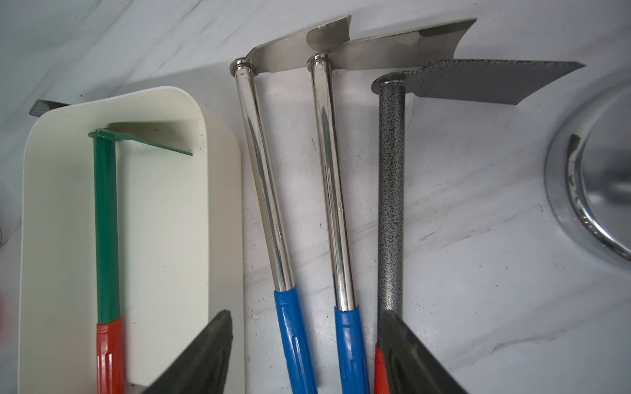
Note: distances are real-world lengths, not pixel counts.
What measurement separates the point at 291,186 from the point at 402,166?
121 mm

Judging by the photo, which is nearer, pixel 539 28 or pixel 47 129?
pixel 539 28

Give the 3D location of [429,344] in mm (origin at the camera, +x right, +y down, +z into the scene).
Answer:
(119, 134, 215)

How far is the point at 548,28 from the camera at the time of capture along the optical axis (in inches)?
7.96

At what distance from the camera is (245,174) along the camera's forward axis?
27.0 centimetres

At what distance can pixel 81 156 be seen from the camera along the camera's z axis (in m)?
0.299

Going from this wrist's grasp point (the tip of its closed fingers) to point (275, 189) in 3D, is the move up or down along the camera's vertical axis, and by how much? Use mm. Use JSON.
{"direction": "up", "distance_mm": 58}

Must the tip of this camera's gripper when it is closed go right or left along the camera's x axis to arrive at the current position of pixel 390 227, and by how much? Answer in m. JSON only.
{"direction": "right", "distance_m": 0.074}

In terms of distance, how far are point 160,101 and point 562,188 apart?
0.381 meters

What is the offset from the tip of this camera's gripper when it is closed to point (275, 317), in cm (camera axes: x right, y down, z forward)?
(-3.7, 7.8, 15.9)

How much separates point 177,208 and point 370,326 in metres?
0.268

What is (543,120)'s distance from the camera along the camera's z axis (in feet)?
0.656

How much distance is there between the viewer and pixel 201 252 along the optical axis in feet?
0.913

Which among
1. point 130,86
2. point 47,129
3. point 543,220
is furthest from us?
point 130,86

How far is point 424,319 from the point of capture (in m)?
0.217

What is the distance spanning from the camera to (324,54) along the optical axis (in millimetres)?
224

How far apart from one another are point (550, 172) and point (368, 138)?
158 mm

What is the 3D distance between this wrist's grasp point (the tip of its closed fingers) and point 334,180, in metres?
0.146

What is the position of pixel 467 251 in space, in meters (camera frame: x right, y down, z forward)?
(0.153, 0.048, 0.210)

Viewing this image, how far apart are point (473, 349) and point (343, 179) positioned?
0.193 metres

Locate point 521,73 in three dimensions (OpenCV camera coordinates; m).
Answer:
(0.152, -0.082, 0.156)

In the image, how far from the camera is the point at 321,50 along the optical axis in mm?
224

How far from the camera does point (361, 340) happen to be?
8.42 inches

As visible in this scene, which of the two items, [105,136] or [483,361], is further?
[105,136]

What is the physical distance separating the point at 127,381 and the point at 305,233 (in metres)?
0.313

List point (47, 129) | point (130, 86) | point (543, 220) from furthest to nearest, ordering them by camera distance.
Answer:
point (130, 86) > point (47, 129) > point (543, 220)
